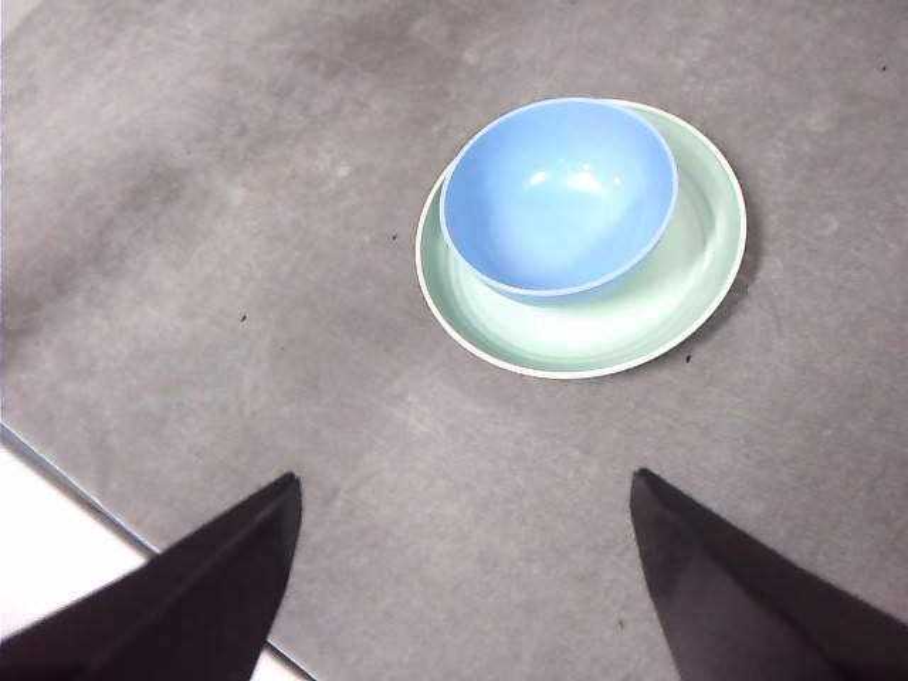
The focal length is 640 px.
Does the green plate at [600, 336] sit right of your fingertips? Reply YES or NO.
YES.
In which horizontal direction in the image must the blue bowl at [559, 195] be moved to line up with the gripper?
Left.
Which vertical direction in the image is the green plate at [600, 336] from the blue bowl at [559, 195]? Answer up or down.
Down.
